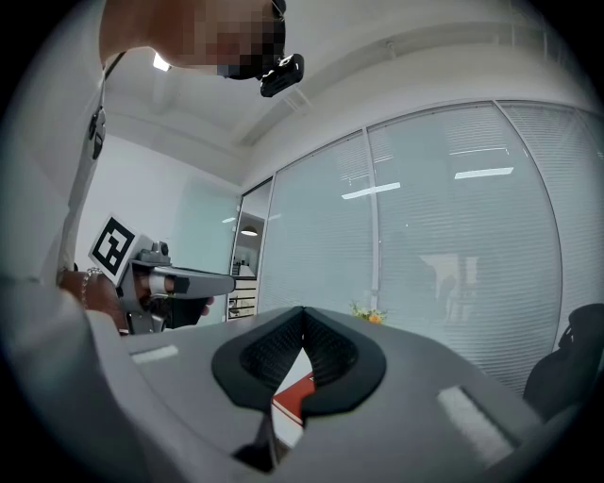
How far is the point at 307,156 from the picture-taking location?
4.309ft

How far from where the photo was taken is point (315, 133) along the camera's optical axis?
4.339ft

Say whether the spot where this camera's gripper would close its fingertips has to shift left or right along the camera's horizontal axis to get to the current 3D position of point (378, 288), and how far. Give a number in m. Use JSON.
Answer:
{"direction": "right", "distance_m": 0.402}

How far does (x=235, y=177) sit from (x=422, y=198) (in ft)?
8.313

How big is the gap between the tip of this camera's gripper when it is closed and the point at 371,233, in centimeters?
77.4

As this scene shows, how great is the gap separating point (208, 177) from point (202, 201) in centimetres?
39.7

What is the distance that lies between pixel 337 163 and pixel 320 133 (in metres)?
0.543

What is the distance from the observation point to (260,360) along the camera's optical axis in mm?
62

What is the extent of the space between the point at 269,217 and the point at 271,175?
603 millimetres

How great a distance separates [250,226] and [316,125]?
1.832 metres

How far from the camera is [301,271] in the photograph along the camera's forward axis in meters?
1.041

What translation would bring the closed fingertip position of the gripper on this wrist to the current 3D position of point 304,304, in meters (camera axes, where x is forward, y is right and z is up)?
(0.847, 0.009, -0.423)

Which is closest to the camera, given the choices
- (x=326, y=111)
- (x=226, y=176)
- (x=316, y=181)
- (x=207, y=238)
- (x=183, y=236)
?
(x=316, y=181)

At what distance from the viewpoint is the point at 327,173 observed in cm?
109.0

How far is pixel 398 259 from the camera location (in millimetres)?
646

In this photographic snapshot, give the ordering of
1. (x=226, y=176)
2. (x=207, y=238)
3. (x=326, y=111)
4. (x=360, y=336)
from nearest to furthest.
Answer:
(x=360, y=336), (x=326, y=111), (x=207, y=238), (x=226, y=176)

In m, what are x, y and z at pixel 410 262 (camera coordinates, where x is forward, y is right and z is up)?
(0.606, 0.525, -0.127)

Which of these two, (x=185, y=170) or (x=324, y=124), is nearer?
(x=324, y=124)

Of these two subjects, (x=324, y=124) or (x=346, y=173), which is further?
(x=324, y=124)

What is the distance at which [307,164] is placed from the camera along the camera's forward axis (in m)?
1.286

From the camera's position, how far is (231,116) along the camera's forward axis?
1788mm

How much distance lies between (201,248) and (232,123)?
213.7cm

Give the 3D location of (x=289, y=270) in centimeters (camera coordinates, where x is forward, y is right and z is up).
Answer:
(112.2, -11.9, -26.6)

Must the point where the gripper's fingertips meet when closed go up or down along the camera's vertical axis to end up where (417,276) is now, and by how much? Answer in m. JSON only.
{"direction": "down", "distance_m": 0.139}

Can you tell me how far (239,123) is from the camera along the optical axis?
191.6 centimetres

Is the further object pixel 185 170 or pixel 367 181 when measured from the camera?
pixel 185 170

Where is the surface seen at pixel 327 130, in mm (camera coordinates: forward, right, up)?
(1220, 228, 1066)
